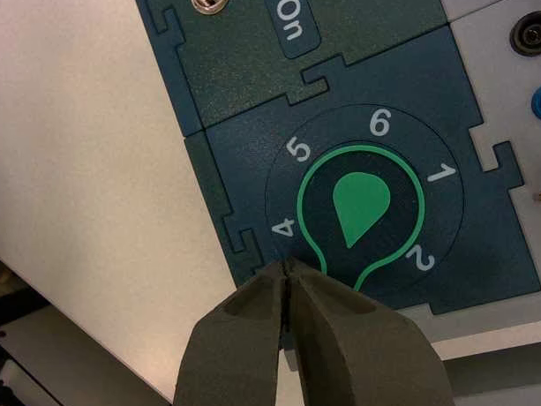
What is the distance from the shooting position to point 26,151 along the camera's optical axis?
0.945 feet

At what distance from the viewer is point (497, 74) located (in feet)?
0.433

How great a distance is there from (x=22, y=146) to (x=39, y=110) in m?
0.033

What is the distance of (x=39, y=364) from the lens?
425mm

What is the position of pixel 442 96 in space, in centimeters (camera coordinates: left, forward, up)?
(-6.2, 13.6, 3.8)

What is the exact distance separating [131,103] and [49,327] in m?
0.366

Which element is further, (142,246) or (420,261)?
(142,246)

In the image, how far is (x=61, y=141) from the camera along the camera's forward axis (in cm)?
27.8

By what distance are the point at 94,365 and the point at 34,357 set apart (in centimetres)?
7.0

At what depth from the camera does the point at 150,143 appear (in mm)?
259

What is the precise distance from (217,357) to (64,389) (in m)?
0.451

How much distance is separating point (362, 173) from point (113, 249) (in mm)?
210

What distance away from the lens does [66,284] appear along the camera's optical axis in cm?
29.2

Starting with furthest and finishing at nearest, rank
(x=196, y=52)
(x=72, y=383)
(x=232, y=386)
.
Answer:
(x=72, y=383) → (x=196, y=52) → (x=232, y=386)

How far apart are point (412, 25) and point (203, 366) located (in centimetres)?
13.3

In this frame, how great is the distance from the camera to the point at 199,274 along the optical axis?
260 mm

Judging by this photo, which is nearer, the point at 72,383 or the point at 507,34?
the point at 507,34

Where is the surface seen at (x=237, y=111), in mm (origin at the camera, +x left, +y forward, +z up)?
(14, 155, 38)

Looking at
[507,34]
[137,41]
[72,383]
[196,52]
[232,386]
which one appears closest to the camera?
[232,386]

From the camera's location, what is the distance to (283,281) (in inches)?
4.56

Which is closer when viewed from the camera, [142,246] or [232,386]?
[232,386]

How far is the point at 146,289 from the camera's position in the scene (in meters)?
0.273

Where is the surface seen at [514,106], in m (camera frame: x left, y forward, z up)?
(-0.085, 0.131, 0.034)
